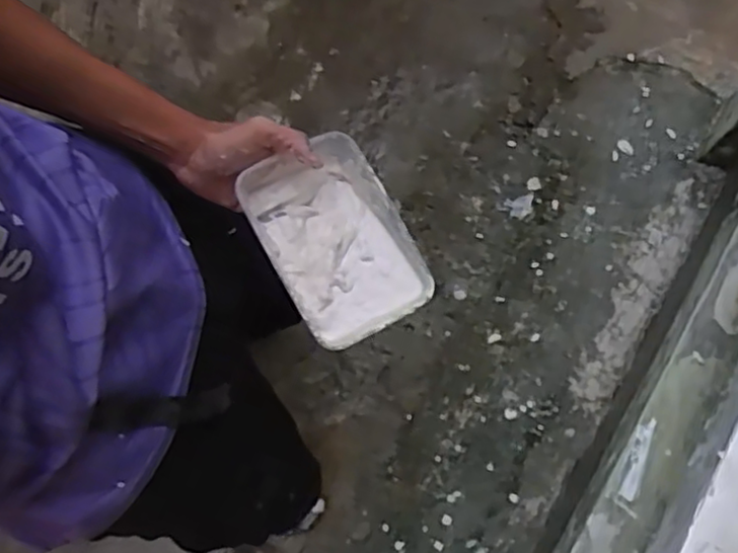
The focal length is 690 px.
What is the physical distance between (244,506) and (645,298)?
1.053 metres

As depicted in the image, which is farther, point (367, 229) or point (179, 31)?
point (179, 31)

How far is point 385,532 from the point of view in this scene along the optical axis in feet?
4.465

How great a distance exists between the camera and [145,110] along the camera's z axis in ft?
1.809

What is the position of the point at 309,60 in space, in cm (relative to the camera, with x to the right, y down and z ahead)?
(-14.2, -51.9, 164.7)

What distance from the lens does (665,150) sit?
5.158 ft

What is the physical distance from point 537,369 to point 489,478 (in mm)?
244

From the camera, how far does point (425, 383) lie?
145.3cm

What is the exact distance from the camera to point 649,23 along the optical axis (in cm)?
168.3

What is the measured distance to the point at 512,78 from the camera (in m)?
1.626

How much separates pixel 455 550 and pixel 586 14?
4.224 ft

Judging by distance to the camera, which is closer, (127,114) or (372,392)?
(127,114)

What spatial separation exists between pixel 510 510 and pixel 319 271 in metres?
0.950

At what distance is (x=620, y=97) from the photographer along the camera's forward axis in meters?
1.618

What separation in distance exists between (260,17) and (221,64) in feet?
0.617

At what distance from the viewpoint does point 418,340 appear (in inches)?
58.25

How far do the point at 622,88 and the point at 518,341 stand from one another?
2.201 feet

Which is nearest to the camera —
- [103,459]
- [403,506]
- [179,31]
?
[103,459]

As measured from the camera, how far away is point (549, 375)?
1417 millimetres

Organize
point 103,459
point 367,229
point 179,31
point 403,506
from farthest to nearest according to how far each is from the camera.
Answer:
1. point 179,31
2. point 403,506
3. point 367,229
4. point 103,459

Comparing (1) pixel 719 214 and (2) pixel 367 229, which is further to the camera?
(1) pixel 719 214

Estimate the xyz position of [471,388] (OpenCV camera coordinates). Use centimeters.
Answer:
(21.5, 23.4, 143.5)

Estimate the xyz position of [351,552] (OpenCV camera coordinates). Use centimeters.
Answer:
(-3.5, 54.5, 135.6)
